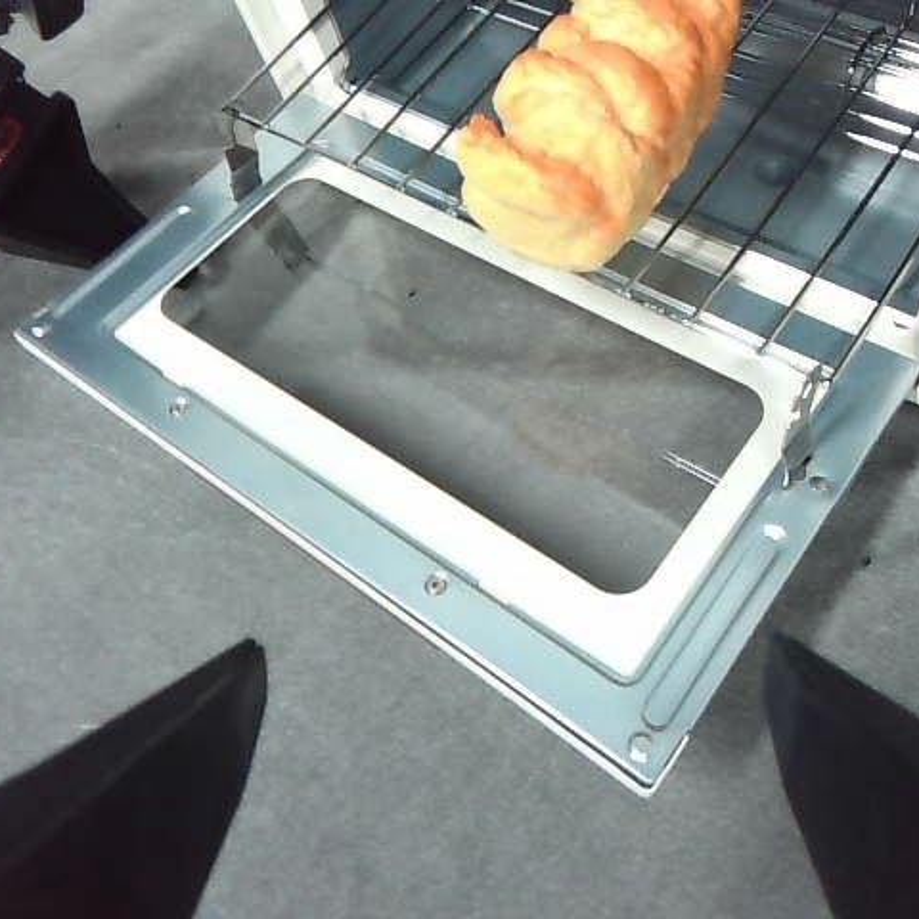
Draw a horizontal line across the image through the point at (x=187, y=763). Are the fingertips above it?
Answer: Yes.
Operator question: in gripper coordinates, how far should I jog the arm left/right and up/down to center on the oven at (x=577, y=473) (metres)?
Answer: 0.024 metres to the right, 0.054 metres down.
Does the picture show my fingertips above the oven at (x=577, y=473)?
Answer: No.
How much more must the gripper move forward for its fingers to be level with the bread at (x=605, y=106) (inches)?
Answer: About 6.1 inches.
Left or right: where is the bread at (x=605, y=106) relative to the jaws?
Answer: Right.
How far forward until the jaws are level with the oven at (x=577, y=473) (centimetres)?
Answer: About 20.2 centimetres.
